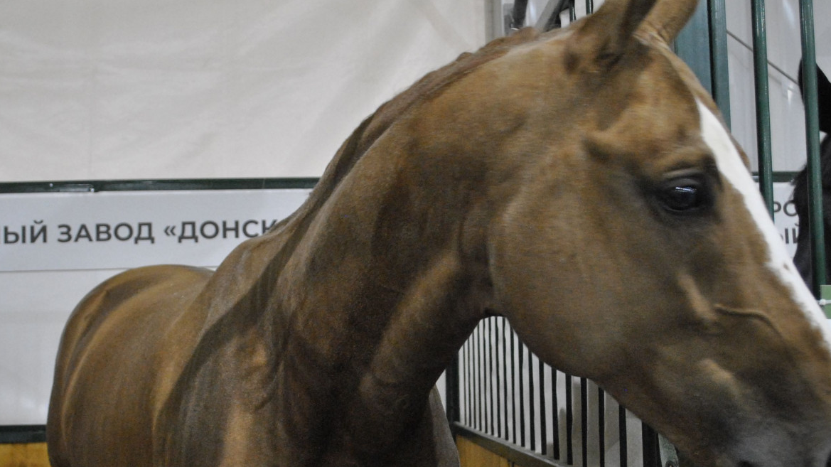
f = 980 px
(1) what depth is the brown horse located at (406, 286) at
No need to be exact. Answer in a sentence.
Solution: I'd say 154 cm.
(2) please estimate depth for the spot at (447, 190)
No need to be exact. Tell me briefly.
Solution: 147 cm or so.
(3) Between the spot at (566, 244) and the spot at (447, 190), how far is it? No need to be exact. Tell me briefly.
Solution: About 22 cm.
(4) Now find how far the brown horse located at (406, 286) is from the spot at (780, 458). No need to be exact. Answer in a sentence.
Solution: I'd say 59 cm.
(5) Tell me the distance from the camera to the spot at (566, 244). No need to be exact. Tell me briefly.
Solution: 132 cm.
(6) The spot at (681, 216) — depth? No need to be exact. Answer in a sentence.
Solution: That's 127 cm.
